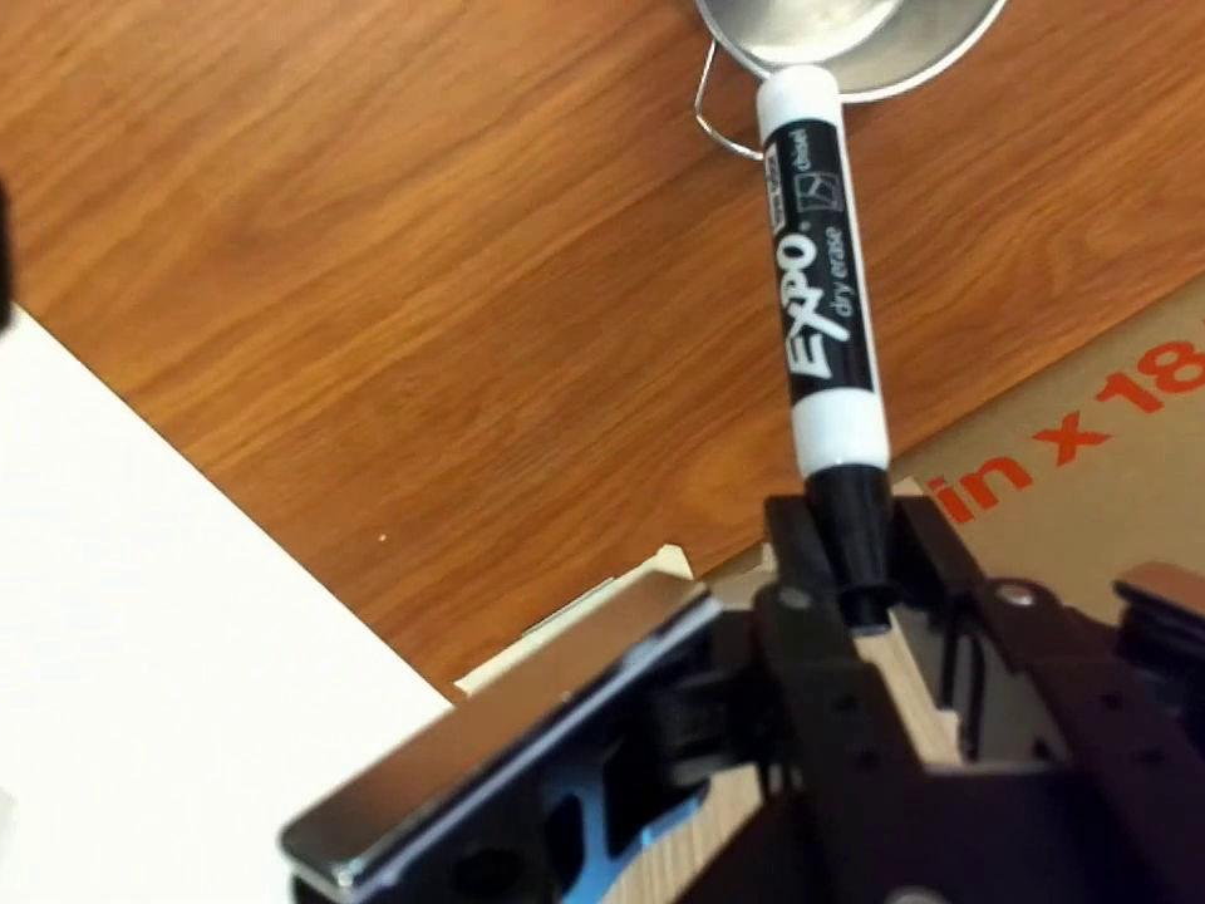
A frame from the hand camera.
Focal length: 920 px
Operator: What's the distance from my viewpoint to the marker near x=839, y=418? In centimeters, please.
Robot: 16.8 centimeters
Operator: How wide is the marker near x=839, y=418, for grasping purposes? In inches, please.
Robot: 0.7 inches
